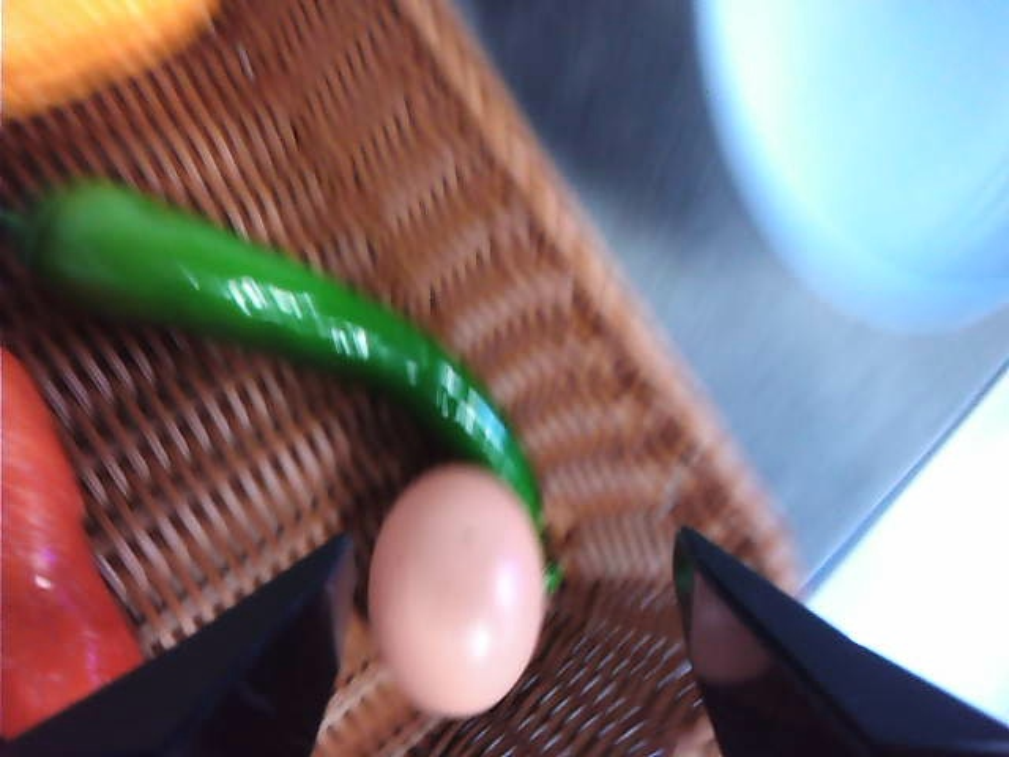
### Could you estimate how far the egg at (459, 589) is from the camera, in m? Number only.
0.166

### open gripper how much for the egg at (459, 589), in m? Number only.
0.044

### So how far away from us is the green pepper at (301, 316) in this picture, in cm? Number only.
17.4

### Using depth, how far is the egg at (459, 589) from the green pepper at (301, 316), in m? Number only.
0.075

